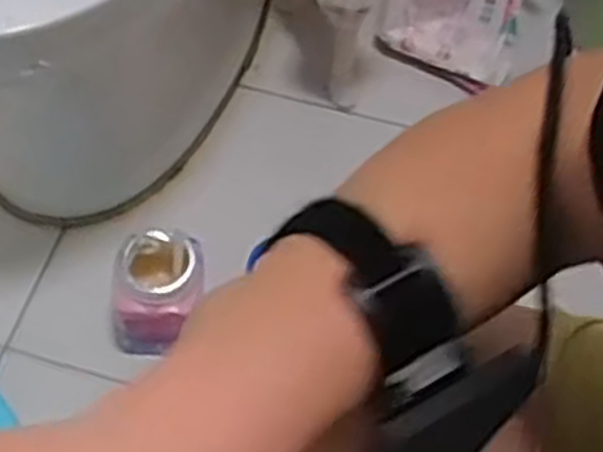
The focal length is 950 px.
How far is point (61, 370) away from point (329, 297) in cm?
61.2

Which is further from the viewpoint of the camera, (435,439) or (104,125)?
(104,125)

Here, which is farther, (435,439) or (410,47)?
(410,47)

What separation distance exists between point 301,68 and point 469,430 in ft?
2.542

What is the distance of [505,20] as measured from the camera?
3.470ft

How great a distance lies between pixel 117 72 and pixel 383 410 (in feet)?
1.804

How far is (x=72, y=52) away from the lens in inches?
29.52

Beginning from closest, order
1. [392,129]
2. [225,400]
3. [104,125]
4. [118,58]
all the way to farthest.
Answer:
[225,400] → [118,58] → [104,125] → [392,129]

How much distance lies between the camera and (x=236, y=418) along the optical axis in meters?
0.329

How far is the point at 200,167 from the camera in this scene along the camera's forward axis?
1033 mm

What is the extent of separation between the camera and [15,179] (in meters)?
1.083

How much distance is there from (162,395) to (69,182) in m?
0.800

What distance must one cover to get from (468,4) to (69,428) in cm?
82.9

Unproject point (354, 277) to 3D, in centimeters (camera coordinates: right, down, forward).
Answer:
(1.9, 1.8, 34.5)

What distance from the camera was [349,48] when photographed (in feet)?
3.550

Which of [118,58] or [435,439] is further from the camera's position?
[118,58]

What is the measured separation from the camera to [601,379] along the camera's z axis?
50.9 cm

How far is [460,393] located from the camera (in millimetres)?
355

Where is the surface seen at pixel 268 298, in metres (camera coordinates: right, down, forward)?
(-0.012, 0.026, 0.338)

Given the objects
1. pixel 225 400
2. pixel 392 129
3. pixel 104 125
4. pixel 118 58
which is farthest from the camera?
pixel 392 129

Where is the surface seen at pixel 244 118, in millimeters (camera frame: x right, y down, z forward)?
(-63, -118, 1043)

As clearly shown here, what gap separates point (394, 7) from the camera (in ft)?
3.469

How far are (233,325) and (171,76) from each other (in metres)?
0.596
